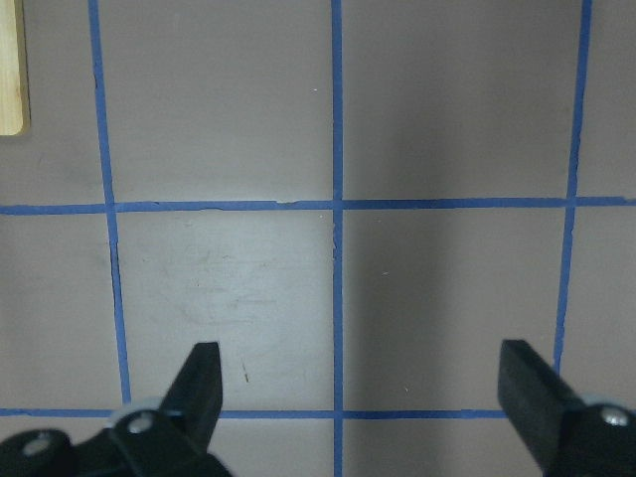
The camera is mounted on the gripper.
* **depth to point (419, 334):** 503 mm
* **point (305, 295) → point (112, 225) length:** 217 mm
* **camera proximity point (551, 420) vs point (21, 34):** point (551, 420)
